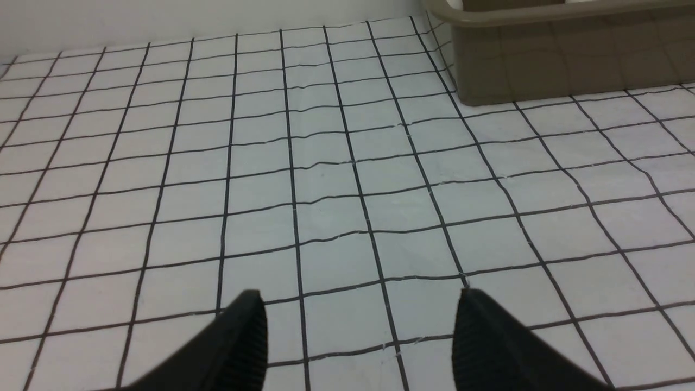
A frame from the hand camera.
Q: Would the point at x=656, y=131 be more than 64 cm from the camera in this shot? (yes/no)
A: no
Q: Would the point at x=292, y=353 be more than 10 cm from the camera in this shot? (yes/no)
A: yes
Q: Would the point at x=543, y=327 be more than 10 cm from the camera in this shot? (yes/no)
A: yes
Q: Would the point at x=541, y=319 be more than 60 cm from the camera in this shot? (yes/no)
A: no
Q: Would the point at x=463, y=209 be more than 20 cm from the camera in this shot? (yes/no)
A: yes
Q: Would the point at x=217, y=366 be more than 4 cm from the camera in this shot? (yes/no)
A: yes
